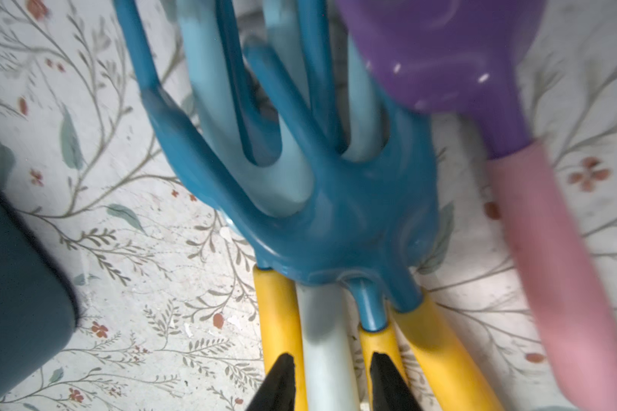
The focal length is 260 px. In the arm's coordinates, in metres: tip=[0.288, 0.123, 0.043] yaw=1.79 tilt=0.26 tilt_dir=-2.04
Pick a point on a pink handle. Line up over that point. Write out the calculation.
Pink handle: at (570, 307)
Spot straight below the gripper: (347, 336)
Gap right in the image ≈ 0.084 m
Gap up in the image ≈ 0.021 m
Image right, in the arm's axes = (cos(yaw), sin(yaw)) = (cos(1.79), sin(1.79)) = (-0.217, 0.976)
Image up, in the arm's axes = (-sin(yaw), cos(yaw)) = (-0.976, -0.217)
Move = gap right × image right + gap up × image up = 0.084 × (-0.217, 0.976) + 0.021 × (-0.976, -0.217) = (-0.039, 0.077) m
Goal = tip + move = (0.288, 0.123) + (-0.039, 0.077) = (0.249, 0.200) m
Distance to move = √((-0.039)² + 0.077²) = 0.086 m
Lined up to begin with (within 0.02 m)? 0.086 ≥ 0.02, so no
